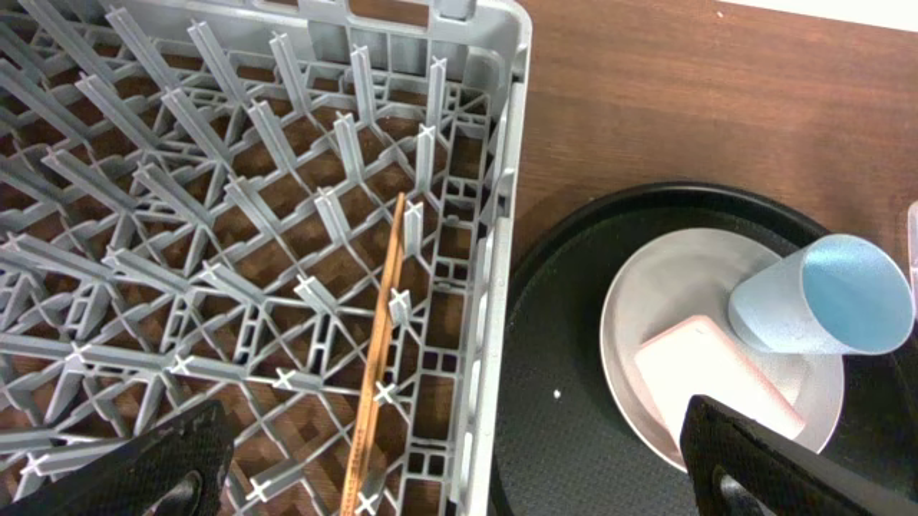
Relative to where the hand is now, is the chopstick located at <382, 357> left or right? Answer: Left
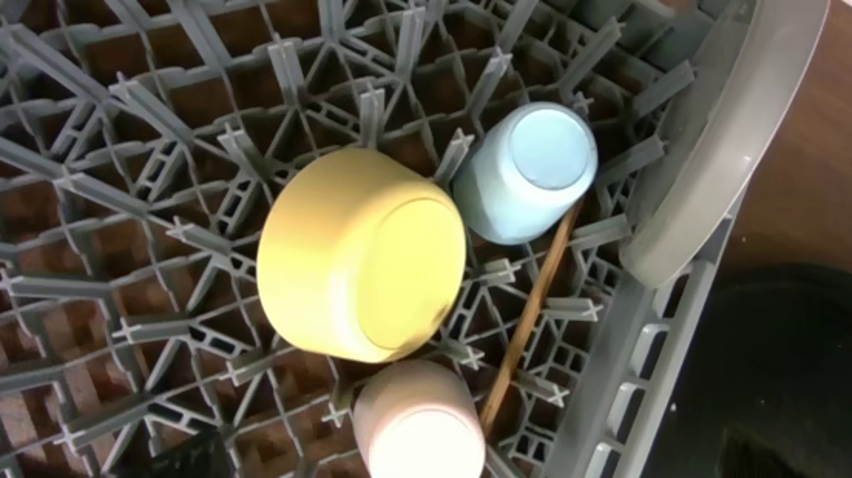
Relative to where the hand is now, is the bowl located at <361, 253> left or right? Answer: Left
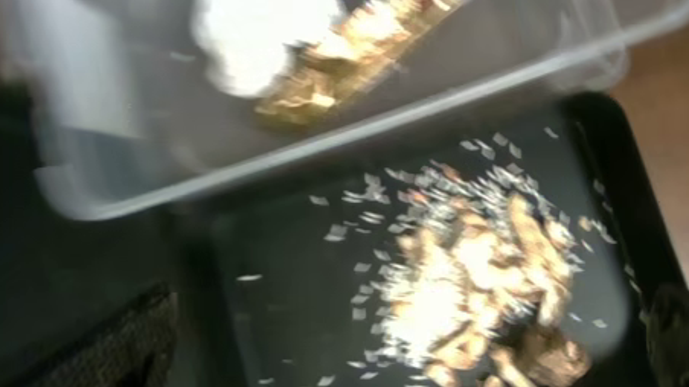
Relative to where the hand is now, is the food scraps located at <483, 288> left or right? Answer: Right
